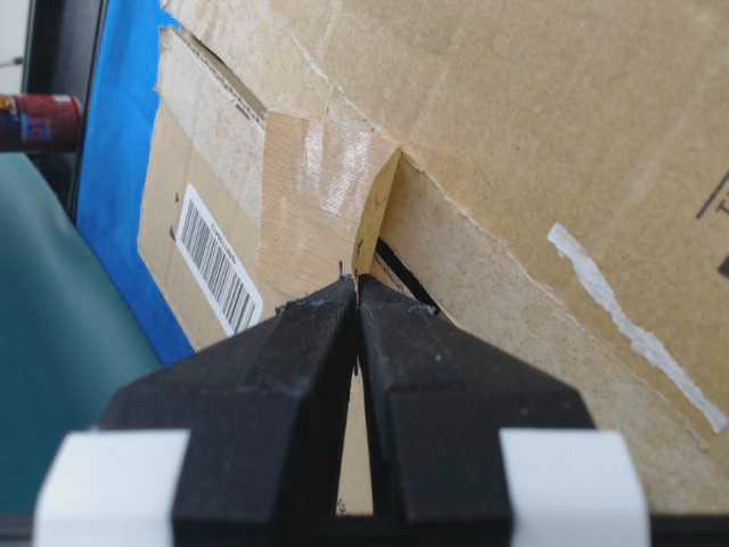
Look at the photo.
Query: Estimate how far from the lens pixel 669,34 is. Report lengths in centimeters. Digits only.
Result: 11.9
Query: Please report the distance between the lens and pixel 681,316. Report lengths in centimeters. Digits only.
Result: 12.2
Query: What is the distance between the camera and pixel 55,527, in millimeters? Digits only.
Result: 61
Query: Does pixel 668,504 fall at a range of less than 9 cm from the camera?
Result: no
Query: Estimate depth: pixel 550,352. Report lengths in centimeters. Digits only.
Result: 14.3
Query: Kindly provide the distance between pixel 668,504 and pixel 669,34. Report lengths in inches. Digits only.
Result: 3.2
